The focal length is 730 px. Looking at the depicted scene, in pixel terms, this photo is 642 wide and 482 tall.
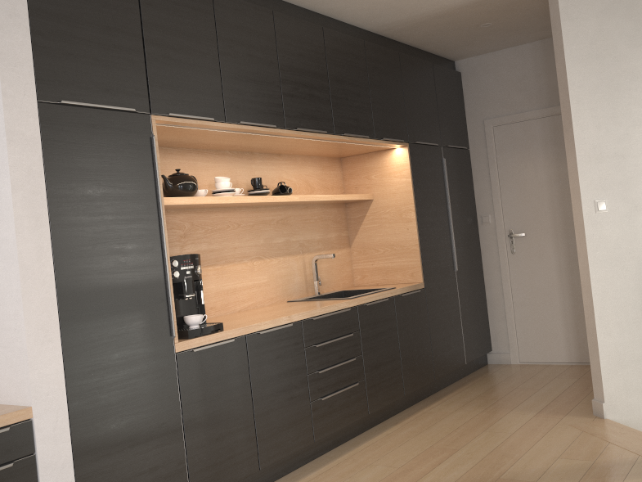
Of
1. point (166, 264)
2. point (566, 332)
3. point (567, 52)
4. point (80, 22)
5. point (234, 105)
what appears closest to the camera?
point (80, 22)

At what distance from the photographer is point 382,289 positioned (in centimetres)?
520

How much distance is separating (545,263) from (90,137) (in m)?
4.32

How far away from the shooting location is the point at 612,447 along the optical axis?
3.90 meters

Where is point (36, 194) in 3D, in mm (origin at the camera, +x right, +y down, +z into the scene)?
(-1088, -178, 2727)

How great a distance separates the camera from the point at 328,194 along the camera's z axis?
219 inches

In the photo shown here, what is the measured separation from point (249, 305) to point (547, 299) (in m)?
2.80

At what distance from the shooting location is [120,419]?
117 inches

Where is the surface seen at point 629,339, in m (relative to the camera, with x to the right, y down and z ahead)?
(1.86, 0.59, 4.48)

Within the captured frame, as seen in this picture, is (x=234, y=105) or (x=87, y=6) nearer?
(x=87, y=6)

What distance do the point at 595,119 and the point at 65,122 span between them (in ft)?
10.3

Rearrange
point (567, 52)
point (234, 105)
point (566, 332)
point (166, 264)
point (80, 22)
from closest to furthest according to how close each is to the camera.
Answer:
point (80, 22), point (166, 264), point (234, 105), point (567, 52), point (566, 332)

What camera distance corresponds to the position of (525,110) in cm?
618

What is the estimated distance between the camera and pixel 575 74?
4443mm

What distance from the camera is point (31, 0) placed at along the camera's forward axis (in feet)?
9.14

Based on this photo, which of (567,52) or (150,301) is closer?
(150,301)

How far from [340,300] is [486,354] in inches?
93.1

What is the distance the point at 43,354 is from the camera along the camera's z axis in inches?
106

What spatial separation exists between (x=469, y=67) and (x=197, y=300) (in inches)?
152

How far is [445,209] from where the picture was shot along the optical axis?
5.90 metres

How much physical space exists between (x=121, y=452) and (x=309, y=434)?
1358mm

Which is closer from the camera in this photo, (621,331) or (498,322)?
(621,331)

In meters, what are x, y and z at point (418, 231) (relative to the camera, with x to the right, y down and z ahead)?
(0.73, -0.07, 5.46)
